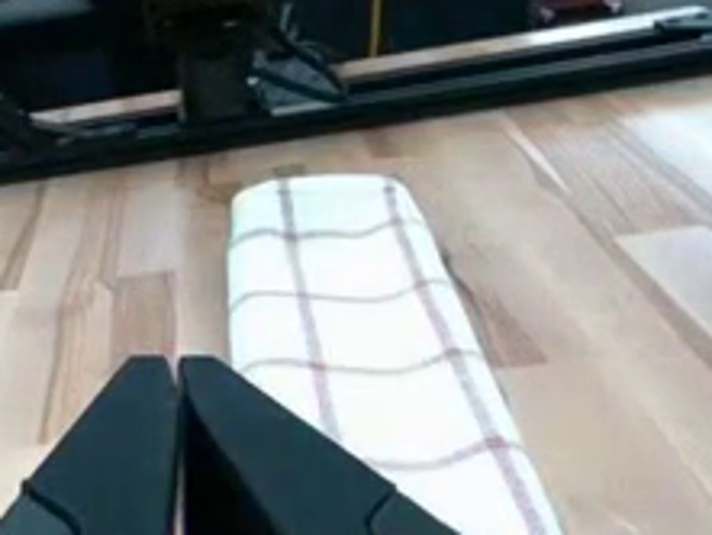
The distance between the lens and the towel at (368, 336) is 476mm.
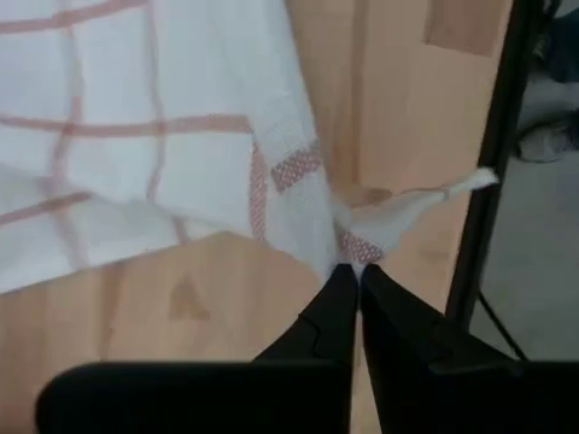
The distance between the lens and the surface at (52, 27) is 223mm.
